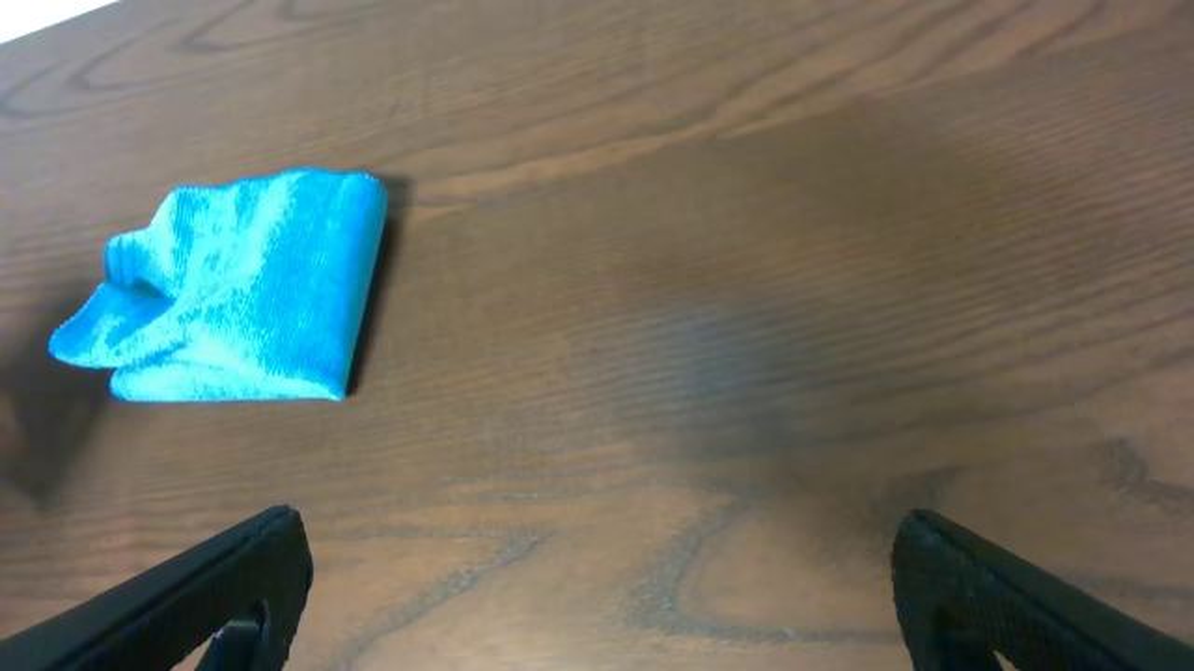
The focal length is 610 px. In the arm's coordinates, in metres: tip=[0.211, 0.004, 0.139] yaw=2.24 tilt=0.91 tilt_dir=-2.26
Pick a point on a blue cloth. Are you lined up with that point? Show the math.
Blue cloth: pixel (221, 314)
Going straight down, the gripper lands at: (696, 598)
Offset right in the image: about -0.204 m
Offset up in the image: about 0.119 m
Image right, in the arm's axes = (cos(yaw), sin(yaw)) = (cos(2.24), sin(2.24)) = (-0.620, 0.784)
Image up, in the arm's axes = (-sin(yaw), cos(yaw)) = (-0.784, -0.620)
Move = offset right * image right + offset up * image up = -0.204 * (-0.620, 0.784) + 0.119 * (-0.784, -0.620) = (0.033, -0.234) m
Goal = tip + move = (0.211, 0.004) + (0.033, -0.234) = (0.244, -0.230) m
Length of the move = sqrt(0.033^2 + (-0.234)^2) = 0.236 m
Lined up (within 0.02 m)? 0.236 >= 0.02, so no
